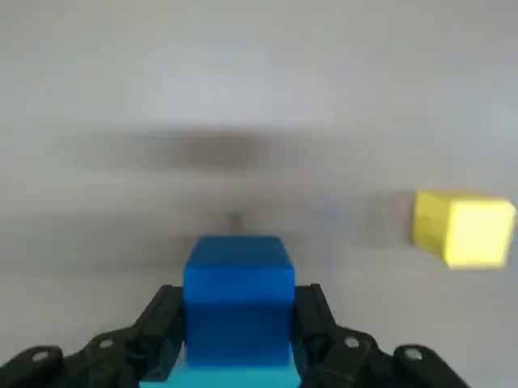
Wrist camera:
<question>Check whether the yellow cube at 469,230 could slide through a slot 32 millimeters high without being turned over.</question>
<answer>No.</answer>
